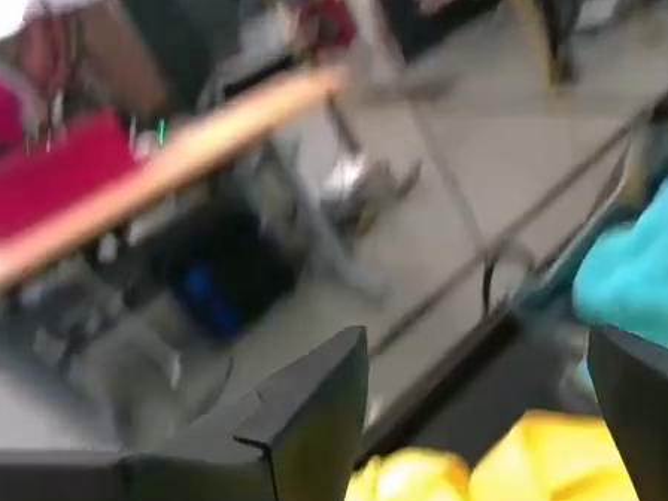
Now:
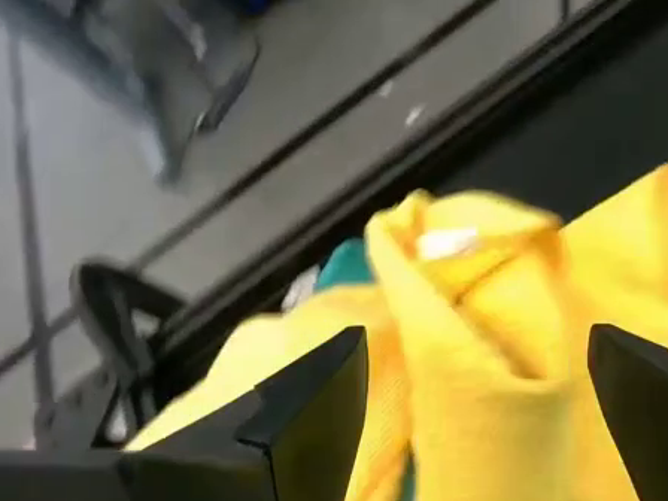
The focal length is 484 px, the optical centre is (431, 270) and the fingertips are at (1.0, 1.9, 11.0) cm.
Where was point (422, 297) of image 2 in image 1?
out of view
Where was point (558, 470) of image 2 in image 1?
out of view
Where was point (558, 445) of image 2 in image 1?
out of view
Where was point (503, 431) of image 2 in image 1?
out of view
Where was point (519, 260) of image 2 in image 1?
[437, 490]
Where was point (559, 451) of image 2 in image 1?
out of view
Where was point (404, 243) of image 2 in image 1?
[369, 491]
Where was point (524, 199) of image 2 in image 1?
[439, 448]
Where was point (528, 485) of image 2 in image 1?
out of view
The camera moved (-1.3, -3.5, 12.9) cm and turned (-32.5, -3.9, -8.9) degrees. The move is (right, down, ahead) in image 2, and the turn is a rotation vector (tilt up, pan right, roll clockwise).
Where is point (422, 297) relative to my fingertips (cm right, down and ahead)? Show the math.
In image 1: out of view, so can't triangulate
Depth by eye ≈ 16.4 cm
Right of the camera = (x − centre x) × depth / focal length = (422 − 431) × 16.4 / 484 = -0.3 cm
Down from the camera = (y − centre y) × depth / focal length = (297 − 270) × 16.4 / 484 = 0.9 cm
From the fingertips = (right, down, depth) − fingertips = (-0.3, 0.9, 16.4) − (1.0, 1.9, 11.0) = (-1.3, -1.0, 5.4) cm
Between the fingers? no
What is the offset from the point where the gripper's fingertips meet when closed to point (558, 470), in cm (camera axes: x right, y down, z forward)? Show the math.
In image 1: out of view, so can't triangulate
Depth by eye ≈ 15.6 cm
Right of the camera = (x − centre x) × depth / focal length = (558 − 431) × 15.6 / 484 = 4.1 cm
Down from the camera = (y − centre y) × depth / focal length = (470 − 270) × 15.6 / 484 = 6.4 cm
From the fingertips = (right, down, depth) − fingertips = (4.1, 6.4, 15.6) − (1.0, 1.9, 11.0) = (3.1, 4.5, 4.6) cm
Between the fingers? no
